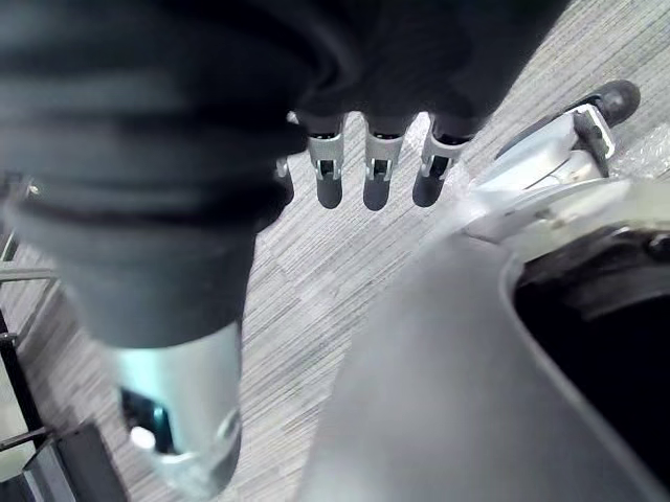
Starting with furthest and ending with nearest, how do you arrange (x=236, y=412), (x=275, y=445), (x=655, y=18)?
(x=275, y=445), (x=655, y=18), (x=236, y=412)

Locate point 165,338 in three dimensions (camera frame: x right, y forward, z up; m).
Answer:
(-0.032, 0.062, -0.015)

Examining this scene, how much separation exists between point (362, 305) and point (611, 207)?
50.7cm

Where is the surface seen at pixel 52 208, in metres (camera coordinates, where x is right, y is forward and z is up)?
(-0.042, 0.048, 0.008)

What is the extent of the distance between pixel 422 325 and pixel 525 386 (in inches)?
1.29

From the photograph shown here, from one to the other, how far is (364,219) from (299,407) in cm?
43.5

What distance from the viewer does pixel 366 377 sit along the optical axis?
9.4 centimetres

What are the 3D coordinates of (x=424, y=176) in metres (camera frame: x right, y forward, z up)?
(0.048, 0.156, 0.043)

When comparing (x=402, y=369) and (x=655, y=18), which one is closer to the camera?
(x=402, y=369)

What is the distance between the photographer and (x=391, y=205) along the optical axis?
57.8 centimetres

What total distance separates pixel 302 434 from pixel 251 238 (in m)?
0.750

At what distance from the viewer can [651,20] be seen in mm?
412

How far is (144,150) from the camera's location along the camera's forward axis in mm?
44

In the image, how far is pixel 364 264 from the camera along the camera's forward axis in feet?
1.985

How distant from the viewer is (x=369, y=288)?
605mm

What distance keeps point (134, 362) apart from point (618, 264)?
14.6 cm

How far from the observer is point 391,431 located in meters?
0.074

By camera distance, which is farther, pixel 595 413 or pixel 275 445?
pixel 275 445

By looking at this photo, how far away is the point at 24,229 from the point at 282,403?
74.2 cm

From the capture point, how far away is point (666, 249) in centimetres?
10.2

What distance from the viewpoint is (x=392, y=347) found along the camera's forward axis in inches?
3.75

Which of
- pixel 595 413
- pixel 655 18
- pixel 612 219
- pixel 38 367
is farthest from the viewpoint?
pixel 38 367

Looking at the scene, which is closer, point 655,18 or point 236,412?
point 236,412
